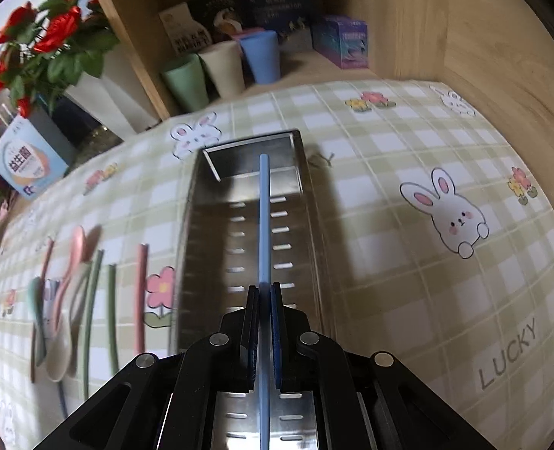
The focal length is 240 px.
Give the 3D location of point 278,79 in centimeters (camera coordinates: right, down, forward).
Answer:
(0.6, -29.0, 40.7)

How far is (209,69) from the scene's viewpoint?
341 mm

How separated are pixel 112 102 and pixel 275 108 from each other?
0.285 meters

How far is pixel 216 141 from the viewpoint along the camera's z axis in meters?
0.282

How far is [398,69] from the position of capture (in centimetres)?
32.4

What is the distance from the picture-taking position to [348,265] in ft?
0.557

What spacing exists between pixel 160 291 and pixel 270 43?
0.424 metres

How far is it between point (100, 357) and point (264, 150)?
0.835ft

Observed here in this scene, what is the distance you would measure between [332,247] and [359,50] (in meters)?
0.450

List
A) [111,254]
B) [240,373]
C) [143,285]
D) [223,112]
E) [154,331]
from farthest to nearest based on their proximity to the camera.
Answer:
1. [223,112]
2. [111,254]
3. [143,285]
4. [154,331]
5. [240,373]

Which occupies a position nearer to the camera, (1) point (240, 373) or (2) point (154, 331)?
(1) point (240, 373)

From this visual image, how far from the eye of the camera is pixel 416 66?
1.027 feet

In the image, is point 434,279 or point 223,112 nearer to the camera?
point 434,279

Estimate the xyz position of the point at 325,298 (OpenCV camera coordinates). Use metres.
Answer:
(0.026, 0.039, 0.121)

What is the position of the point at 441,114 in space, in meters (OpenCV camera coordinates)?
(0.248, -0.168, 0.263)

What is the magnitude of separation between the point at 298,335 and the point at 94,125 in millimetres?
770

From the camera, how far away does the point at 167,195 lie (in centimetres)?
24.3

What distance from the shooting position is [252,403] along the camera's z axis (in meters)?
0.124

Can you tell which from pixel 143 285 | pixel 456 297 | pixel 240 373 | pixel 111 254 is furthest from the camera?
pixel 111 254

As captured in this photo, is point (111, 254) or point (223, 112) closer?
point (111, 254)

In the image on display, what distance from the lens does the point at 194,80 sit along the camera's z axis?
1.099 ft

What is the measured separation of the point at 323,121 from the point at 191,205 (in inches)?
7.71

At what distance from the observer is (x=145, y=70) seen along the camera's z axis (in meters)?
0.262
